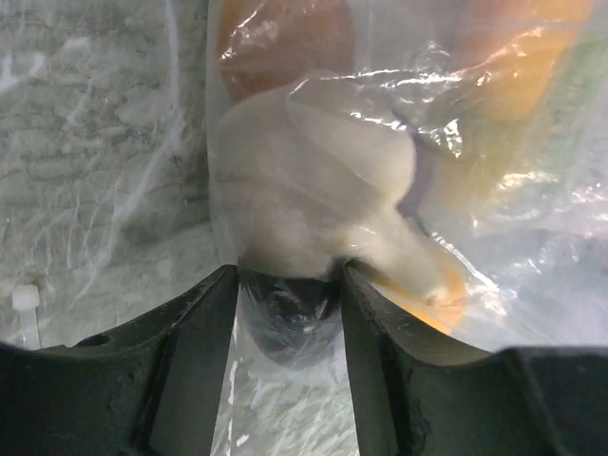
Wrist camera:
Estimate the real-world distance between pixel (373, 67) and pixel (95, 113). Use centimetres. In the real scene, pixel (373, 67) and pixel (95, 113) are separated by 13.7 cm, point to point.
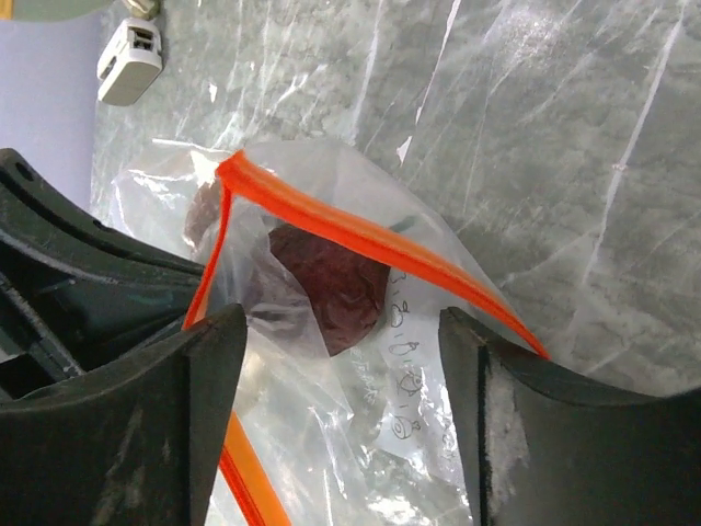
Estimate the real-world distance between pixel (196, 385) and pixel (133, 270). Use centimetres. In the real scene, pixel (196, 385) and pixel (133, 270) are separated by 8.2 cm, point to point.
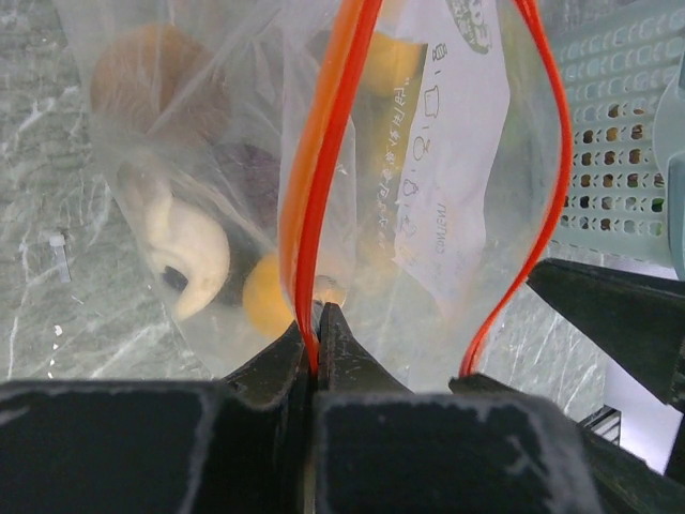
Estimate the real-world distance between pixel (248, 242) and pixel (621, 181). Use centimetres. In the real scene, pixel (248, 242) and pixel (621, 181) are separated by 35.4 cm, point to point.
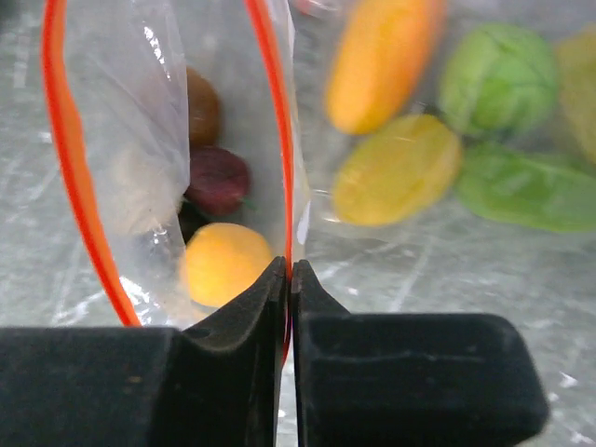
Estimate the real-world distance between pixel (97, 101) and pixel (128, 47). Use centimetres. In the real scene, pixel (97, 101) and pixel (128, 47) are separated by 6.1 cm, point to point.
